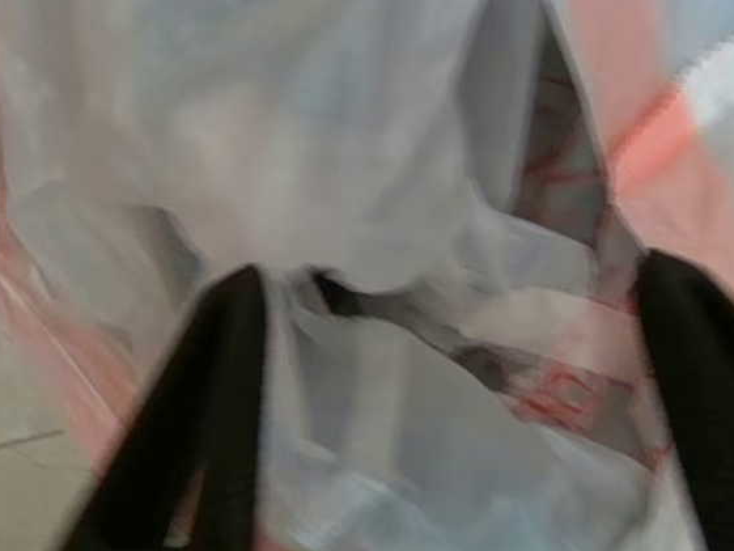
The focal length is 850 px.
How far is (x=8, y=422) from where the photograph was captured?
17.26 inches

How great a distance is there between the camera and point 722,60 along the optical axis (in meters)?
0.161

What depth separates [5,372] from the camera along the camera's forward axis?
1.425 feet

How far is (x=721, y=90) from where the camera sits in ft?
0.530

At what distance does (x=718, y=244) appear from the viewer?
167 mm

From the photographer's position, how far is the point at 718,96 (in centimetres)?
16.1

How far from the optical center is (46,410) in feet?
1.454

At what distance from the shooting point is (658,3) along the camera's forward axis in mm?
156

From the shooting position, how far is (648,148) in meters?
0.165
